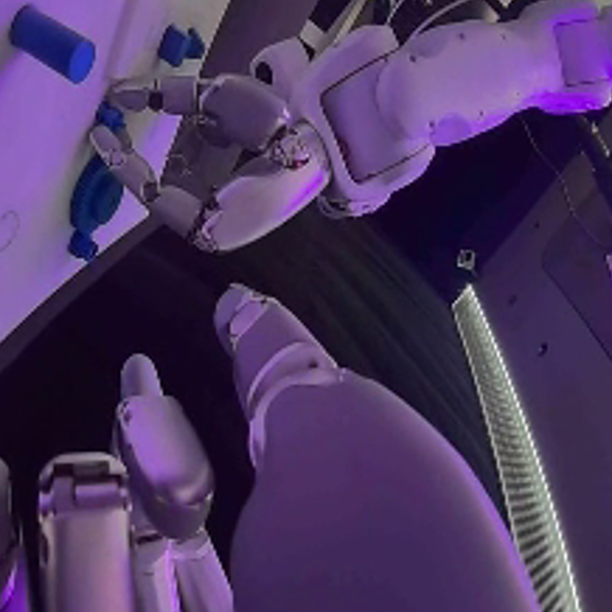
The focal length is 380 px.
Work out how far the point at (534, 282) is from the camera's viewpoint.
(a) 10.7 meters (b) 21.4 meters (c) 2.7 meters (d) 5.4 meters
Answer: (c)
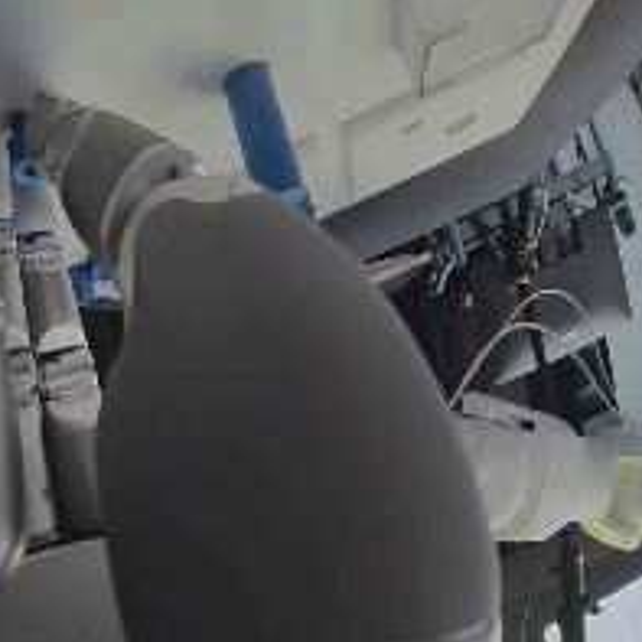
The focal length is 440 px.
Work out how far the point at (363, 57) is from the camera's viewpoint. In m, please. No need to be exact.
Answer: 0.2 meters
